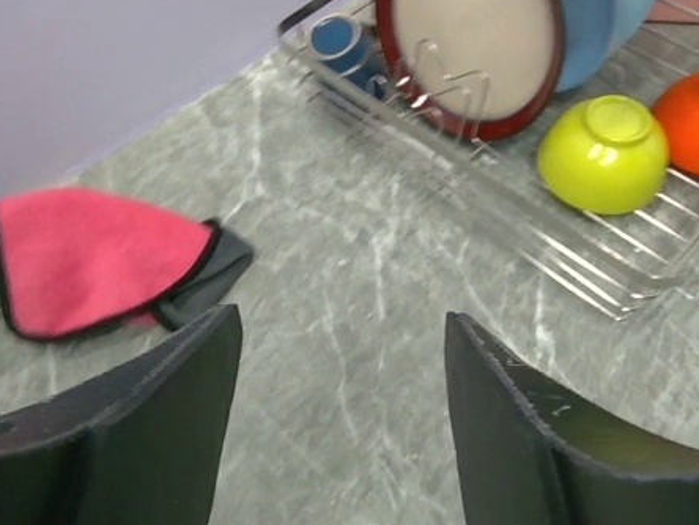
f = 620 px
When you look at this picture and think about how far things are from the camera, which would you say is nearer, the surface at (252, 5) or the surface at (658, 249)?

The surface at (658, 249)

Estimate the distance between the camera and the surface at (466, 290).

0.523m

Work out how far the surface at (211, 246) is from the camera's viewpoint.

0.527m

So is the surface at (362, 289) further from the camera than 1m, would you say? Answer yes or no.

No

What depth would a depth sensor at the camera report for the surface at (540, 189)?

0.571m

